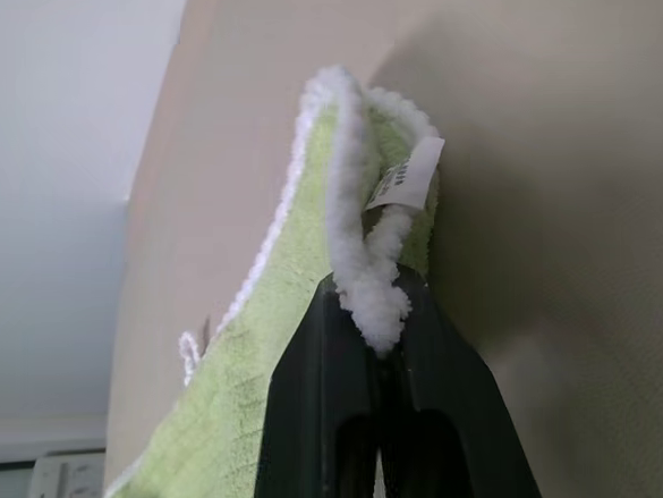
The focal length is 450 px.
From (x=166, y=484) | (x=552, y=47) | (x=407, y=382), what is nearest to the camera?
(x=407, y=382)

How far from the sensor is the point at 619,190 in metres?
0.077

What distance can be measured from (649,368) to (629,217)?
0.024 m

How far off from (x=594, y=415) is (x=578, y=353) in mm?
11

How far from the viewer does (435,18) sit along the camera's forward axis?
119 mm

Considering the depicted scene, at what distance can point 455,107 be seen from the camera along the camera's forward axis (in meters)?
0.108

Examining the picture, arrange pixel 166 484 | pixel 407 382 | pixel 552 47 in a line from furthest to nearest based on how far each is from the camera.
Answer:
pixel 166 484, pixel 552 47, pixel 407 382

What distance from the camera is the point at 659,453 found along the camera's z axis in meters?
0.069

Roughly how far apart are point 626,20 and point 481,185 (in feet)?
0.126

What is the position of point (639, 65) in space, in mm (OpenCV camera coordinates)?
(53, -31, 76)

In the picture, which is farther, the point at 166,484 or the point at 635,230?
the point at 166,484

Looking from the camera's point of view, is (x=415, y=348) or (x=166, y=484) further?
(x=166, y=484)

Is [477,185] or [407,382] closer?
[407,382]

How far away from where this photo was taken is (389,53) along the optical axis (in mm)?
136

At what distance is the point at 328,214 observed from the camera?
8.5 centimetres

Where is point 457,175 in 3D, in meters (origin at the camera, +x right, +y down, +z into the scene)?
(0.029, -0.017, 0.105)

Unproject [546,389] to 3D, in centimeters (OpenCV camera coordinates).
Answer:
(4.0, 2.6, 8.4)

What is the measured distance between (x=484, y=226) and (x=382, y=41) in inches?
2.98

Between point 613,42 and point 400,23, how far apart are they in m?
0.068

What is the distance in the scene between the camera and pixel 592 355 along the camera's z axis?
0.079 metres

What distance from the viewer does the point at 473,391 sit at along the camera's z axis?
6.2 cm

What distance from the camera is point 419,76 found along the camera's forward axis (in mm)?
121

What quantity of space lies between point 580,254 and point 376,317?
0.043 metres
